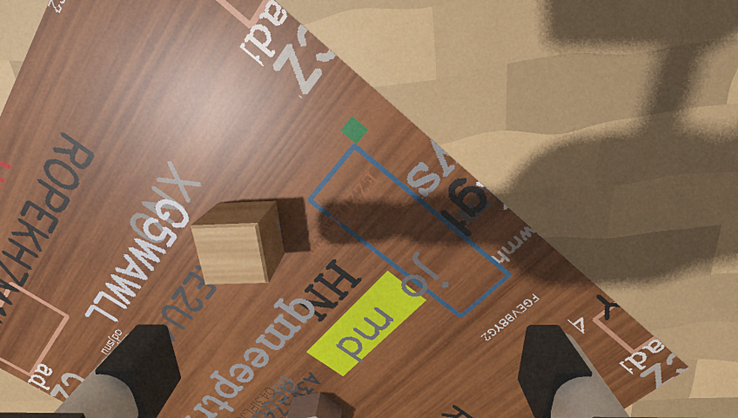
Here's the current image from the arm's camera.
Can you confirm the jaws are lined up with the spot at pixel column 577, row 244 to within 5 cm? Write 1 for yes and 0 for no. 0
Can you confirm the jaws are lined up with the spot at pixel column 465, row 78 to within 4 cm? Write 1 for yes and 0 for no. 0
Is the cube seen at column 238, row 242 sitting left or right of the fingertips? left
